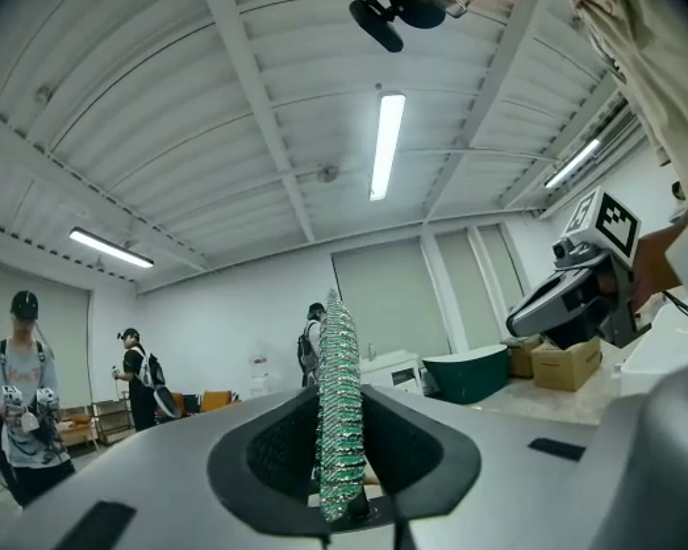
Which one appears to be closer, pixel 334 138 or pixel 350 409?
pixel 350 409

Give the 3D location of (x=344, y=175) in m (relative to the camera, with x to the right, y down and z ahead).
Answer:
(0.004, -1.157, 2.199)

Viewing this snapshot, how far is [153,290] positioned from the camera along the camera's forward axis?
300.3 centimetres

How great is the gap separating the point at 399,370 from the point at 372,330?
814mm

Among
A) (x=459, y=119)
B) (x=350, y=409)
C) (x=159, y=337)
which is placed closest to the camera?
(x=350, y=409)

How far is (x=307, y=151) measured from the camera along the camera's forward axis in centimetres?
177.3

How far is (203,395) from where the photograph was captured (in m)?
2.36

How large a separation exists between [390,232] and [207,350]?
3645 millimetres

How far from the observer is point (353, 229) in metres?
3.14

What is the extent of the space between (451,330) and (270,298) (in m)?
2.90

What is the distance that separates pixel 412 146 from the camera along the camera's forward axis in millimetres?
1934

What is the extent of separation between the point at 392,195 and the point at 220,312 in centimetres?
323.4

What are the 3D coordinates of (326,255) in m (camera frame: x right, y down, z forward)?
(-0.279, -0.314, 3.239)

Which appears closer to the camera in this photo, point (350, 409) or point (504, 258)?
point (350, 409)

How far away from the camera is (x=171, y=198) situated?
1.71 meters

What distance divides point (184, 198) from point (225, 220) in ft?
2.09

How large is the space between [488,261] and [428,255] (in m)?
1.14

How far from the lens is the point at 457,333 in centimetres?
279.2

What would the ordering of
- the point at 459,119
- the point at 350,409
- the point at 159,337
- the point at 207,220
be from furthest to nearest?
the point at 159,337 > the point at 207,220 > the point at 459,119 > the point at 350,409

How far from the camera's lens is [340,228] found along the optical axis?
3.14m

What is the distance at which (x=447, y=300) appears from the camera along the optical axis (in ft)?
9.74

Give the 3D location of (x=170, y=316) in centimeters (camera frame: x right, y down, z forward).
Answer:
(-314.4, 70.4, 285.1)

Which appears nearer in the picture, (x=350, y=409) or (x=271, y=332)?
(x=350, y=409)
